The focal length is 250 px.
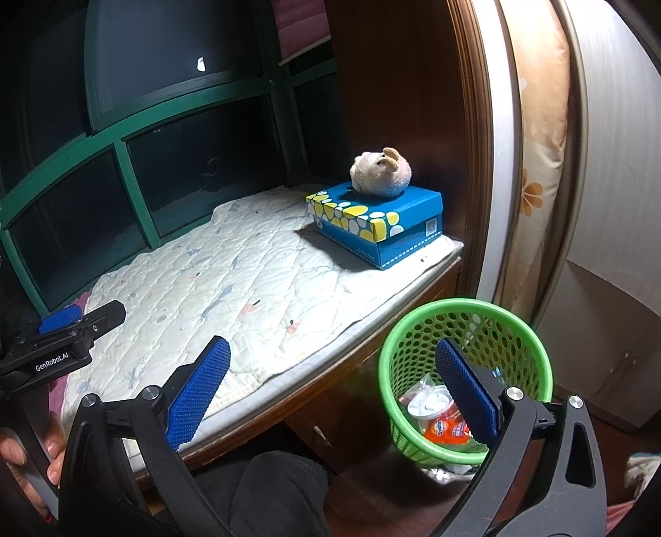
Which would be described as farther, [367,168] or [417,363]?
[417,363]

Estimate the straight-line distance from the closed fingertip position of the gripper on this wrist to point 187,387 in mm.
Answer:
78

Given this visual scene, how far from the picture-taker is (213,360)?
9.2cm

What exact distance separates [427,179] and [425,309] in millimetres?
234

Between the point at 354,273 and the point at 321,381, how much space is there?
0.177 metres

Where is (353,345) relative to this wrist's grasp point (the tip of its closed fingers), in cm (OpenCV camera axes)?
(2.6, 6.4, 18.5)

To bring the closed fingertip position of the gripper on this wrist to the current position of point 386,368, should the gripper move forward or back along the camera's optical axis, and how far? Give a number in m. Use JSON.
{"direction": "forward", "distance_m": 0.175}

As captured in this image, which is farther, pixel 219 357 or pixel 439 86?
pixel 439 86

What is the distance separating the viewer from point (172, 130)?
64.2 cm

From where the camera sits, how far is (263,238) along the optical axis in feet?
1.917

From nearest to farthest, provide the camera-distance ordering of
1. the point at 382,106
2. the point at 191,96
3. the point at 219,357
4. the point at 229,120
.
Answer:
the point at 219,357, the point at 382,106, the point at 191,96, the point at 229,120

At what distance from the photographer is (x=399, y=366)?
15.39 inches

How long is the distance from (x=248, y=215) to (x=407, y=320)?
1.947ft

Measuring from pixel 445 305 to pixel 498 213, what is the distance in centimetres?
35.3

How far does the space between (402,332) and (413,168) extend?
29.8 centimetres

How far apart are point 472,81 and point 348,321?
411 millimetres

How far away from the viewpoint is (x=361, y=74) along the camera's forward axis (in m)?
0.408

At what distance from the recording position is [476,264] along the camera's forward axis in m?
0.469

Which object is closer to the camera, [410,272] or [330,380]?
[330,380]

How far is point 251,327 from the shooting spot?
13.50 inches

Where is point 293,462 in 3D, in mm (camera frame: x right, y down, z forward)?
(-62, 315, 318)

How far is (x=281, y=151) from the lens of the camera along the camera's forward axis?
3.048 feet

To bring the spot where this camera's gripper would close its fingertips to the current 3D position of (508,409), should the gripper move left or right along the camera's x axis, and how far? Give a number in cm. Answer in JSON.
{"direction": "right", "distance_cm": 5.5}

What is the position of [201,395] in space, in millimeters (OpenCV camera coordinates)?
(-49, 48, 78)

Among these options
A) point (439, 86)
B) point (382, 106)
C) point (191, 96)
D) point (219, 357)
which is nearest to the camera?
point (219, 357)

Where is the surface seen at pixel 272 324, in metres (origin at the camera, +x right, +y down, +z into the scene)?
(-0.084, 0.080, 0.343)

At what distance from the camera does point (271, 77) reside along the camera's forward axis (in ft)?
2.434
